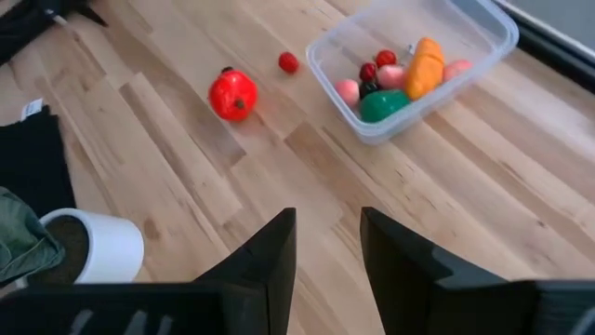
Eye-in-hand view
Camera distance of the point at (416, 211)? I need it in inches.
Roughly 12.7in.
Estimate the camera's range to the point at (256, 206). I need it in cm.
Roughly 35.9cm.
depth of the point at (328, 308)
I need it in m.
Roughly 0.310m.
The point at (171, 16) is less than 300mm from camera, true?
No.
